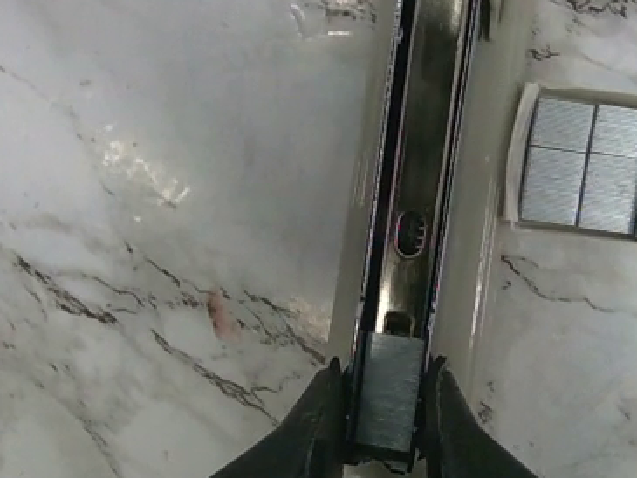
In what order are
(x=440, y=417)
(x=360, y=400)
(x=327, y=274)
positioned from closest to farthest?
(x=440, y=417) → (x=360, y=400) → (x=327, y=274)

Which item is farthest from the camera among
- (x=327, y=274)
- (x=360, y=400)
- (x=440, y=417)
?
(x=327, y=274)

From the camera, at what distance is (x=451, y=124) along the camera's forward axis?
0.139m

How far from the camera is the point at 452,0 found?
0.447 feet

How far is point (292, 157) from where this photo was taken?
167 mm

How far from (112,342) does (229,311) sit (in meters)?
0.033

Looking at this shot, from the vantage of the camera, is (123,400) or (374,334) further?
(123,400)

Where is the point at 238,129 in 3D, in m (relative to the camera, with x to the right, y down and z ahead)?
(-0.018, -0.026, 0.170)

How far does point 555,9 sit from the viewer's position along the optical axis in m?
0.150

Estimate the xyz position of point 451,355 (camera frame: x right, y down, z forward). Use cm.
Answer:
(3.1, 2.7, 15.8)

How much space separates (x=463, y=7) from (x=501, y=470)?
0.091m

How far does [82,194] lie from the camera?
18.1 cm

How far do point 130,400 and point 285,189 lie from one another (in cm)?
6.8

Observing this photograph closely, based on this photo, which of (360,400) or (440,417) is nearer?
(440,417)

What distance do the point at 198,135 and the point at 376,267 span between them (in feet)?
0.197

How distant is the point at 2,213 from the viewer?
18.7cm

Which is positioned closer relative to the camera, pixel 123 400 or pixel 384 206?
pixel 384 206

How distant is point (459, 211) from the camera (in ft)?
0.510

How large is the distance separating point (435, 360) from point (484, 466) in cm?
5.7

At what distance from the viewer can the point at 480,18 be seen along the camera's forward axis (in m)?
0.139

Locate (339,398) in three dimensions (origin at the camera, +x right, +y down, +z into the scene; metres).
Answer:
(0.004, 0.030, 0.128)

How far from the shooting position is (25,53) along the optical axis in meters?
0.183

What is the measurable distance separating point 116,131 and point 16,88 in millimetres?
28
